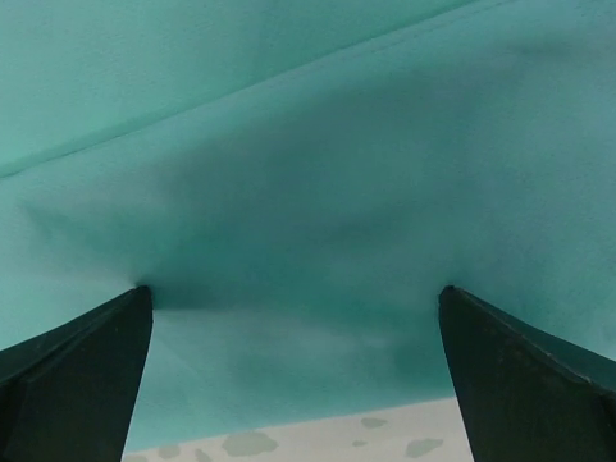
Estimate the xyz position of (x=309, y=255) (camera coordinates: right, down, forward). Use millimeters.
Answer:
(0, 7, 147)

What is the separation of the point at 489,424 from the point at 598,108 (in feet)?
0.267

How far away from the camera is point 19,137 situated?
5.40 inches

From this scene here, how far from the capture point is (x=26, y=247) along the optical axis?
0.152 meters

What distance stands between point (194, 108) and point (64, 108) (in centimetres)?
3.5

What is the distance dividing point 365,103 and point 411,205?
0.101ft

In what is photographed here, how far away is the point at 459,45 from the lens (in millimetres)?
121

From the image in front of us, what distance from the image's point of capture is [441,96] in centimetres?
12.7

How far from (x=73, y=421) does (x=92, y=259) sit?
0.065m

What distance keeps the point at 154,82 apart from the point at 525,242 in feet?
0.359

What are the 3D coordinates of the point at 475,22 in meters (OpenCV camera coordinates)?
(0.039, -0.049, 0.119)

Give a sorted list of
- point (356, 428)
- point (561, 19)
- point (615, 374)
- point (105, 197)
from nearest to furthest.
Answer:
point (615, 374) < point (561, 19) < point (105, 197) < point (356, 428)

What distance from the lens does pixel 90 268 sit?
15.4 centimetres

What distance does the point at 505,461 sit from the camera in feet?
0.342

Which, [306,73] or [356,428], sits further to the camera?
[356,428]

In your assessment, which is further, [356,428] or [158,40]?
[356,428]

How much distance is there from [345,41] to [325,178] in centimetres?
3.5

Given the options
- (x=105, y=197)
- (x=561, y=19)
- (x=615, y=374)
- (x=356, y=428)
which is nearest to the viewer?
(x=615, y=374)

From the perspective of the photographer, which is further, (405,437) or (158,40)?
(405,437)

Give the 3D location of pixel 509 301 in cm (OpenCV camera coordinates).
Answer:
(6.0, 2.1, 15.0)

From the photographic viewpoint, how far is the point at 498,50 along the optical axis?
121 mm

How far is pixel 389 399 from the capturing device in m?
0.169

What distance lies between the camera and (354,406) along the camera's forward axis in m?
0.171
